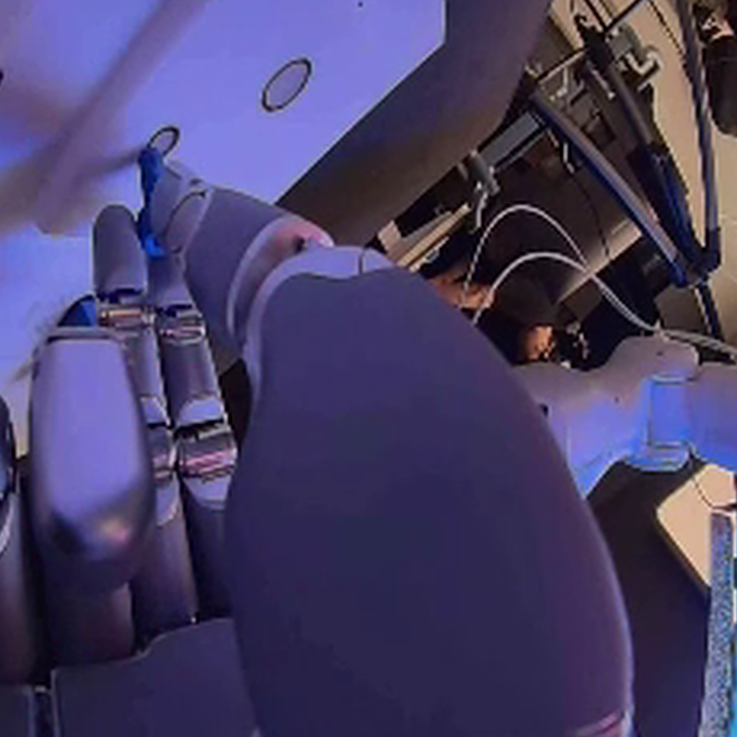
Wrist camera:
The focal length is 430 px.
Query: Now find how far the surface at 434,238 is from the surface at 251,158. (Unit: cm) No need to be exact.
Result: 148 centimeters
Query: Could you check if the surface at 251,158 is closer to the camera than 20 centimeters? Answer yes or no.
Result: yes
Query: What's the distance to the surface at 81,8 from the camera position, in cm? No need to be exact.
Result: 7 centimeters
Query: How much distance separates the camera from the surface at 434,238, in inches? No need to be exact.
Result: 63 inches
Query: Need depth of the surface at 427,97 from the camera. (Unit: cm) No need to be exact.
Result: 30 centimeters
